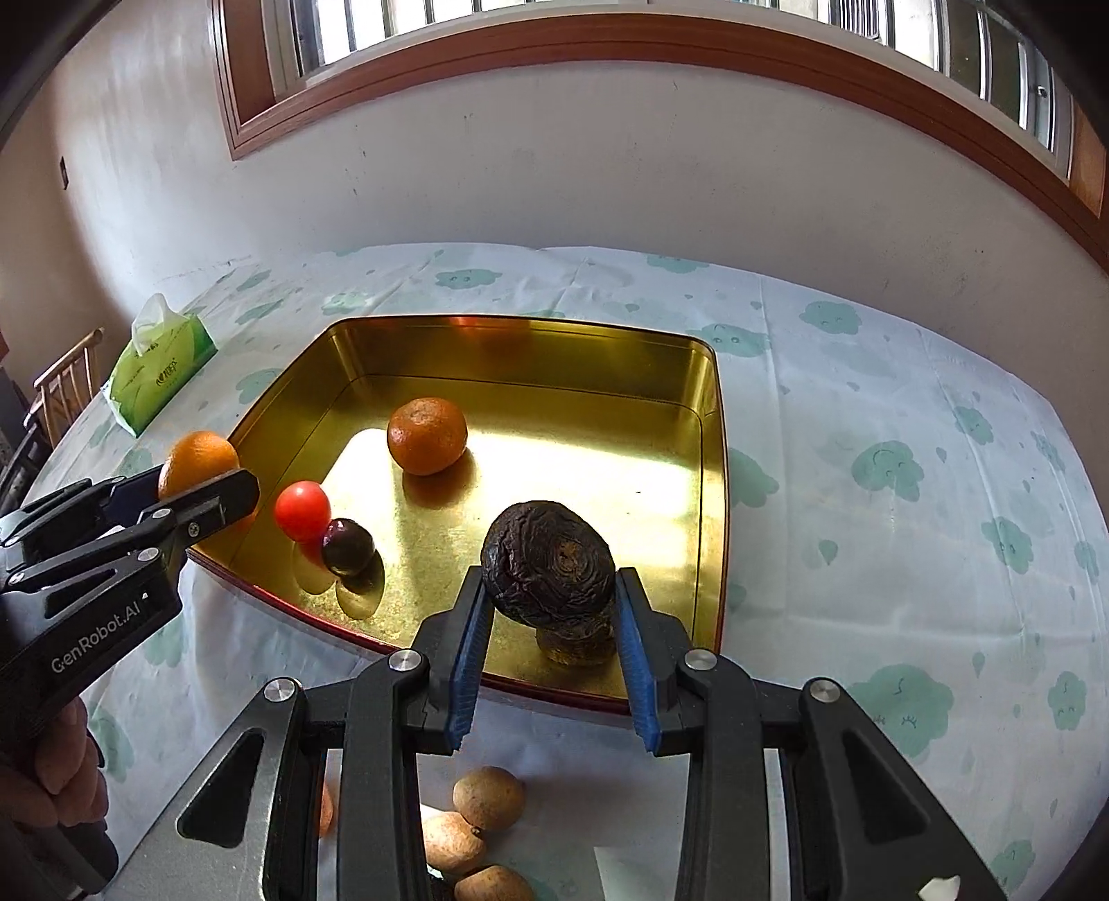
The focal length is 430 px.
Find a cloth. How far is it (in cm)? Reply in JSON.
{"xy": [879, 492], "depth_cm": 19.3}
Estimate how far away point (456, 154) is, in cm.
46.0
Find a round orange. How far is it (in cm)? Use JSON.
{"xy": [425, 433], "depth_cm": 20.0}
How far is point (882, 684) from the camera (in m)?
0.13
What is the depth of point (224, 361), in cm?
33.3
